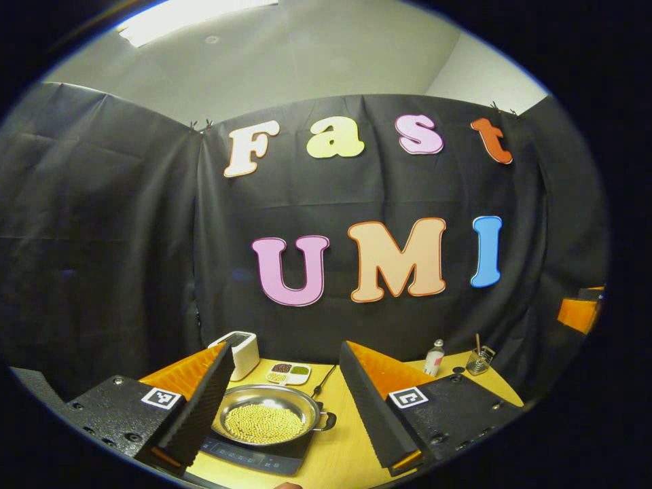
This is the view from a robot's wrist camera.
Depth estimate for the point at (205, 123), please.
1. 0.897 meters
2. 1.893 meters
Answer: 1. 0.897 meters
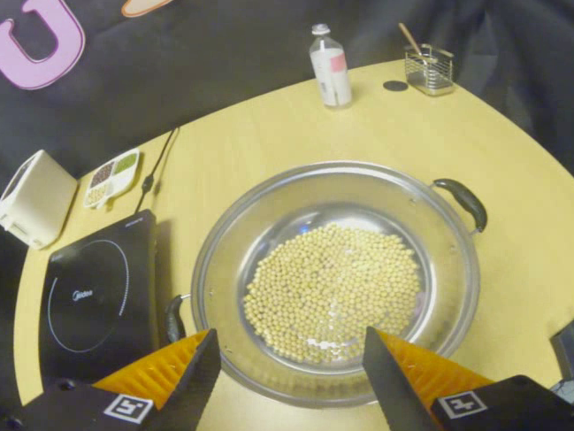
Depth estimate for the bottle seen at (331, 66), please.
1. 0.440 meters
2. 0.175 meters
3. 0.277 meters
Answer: 1. 0.440 meters
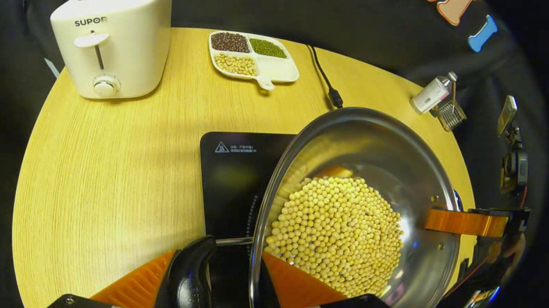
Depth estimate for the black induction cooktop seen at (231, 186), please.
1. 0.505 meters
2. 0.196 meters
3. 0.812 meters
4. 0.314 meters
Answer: 2. 0.196 meters
